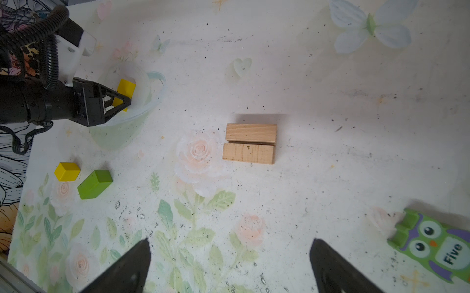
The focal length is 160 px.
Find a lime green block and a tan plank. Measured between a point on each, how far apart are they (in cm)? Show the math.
Lime green block: at (93, 185), depth ≈ 33.4 cm
Tan plank: at (248, 153), depth ≈ 23.9 cm
Offset across the image ≈ 31.0 cm
Depth offset = 33.4 − 23.9 = 9.5 cm
Straight-line distance = √(offset across the image² + depth offset²) = √(31.0² + 9.5²) = 32.4 cm
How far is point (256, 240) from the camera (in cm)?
25.3
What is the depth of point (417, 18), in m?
0.215
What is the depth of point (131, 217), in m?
0.333
